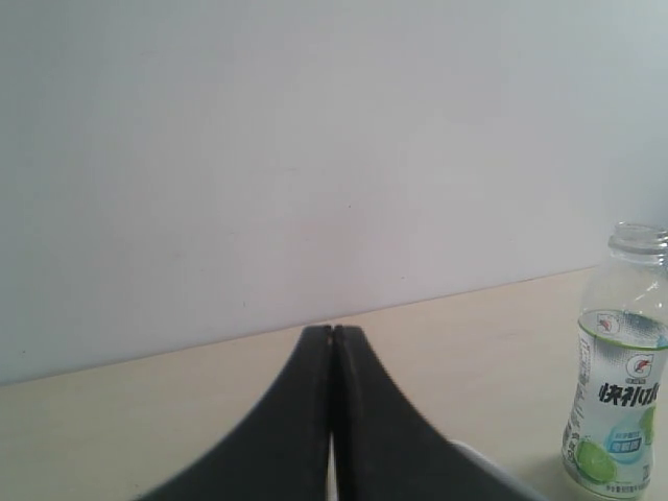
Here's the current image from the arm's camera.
- So how far away from us is the bottle at pixel <620, 397> in this picture? Measure in metres. Roughly is fine. Number only.
= 0.42
- Looking at this photo, what's the depth of the spot at <637, 436>? Measure in metres. Roughly is fine. Number only.
= 0.43
- What is the depth value of the spot at <382, 290>? Measure in metres. Roughly is fine. Number only.
= 0.76
- How far is the spot at <626, 37> from where the picture was taken? Measure in metres. Roughly is fine. Number only.
= 0.79
- Camera-wise, the spot at <90, 163> or the spot at <616, 176>, which is closer?
= spot at <90, 163>
- Give an estimate of the distance between the bottle at pixel <620, 397> and the spot at <382, 290>. Measure in metres. Roughly is fine. Number only.
= 0.38
- Which one is more in the foreground, the spot at <640, 463> or the spot at <439, 157>?
= spot at <640, 463>
